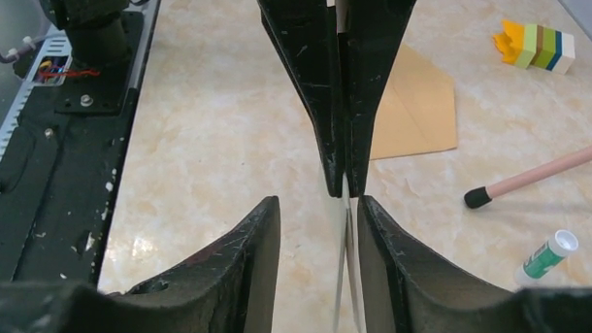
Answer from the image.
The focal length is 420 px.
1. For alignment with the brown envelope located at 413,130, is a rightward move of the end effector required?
Yep.
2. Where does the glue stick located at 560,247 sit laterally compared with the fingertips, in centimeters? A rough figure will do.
Right 20 centimeters.
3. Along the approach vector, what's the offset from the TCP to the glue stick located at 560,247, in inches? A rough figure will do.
3 inches.
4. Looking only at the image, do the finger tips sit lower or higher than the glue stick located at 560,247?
Higher.
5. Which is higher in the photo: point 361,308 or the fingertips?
The fingertips.
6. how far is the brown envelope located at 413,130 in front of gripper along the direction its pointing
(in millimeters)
275 millimeters.
